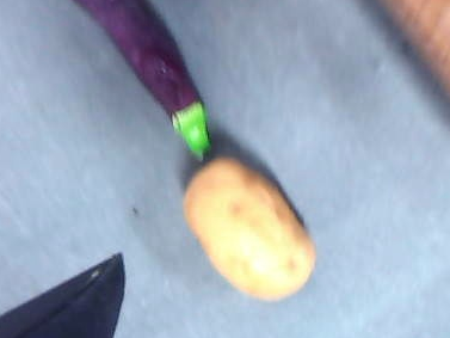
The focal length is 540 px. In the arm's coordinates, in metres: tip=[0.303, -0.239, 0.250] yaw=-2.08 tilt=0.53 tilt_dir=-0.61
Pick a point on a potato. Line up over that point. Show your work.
Potato: pixel (256, 243)
Going straight down, the gripper lands at: (288, 261)
Offset right in the image ≈ -0.018 m
Offset up in the image ≈ 0.010 m
Image right, in the arm's axes = (cos(yaw), sin(yaw)) = (cos(-2.08), sin(-2.08)) = (-0.487, -0.873)
Image up, in the arm's axes = (-sin(yaw), cos(yaw)) = (0.873, -0.487)
Move = offset right × image right + offset up × image up = -0.018 × (-0.487, -0.873) + 0.010 × (0.873, -0.487) = (0.017, 0.011) m
New position = tip + move = (0.303, -0.239) + (0.017, 0.011) = (0.320, -0.228) m
Length of the move = √(0.017² + 0.011²) = 0.02025 m
Lined up before the move (within 0.02 m)? 0.02025 ≥ 0.02, so no
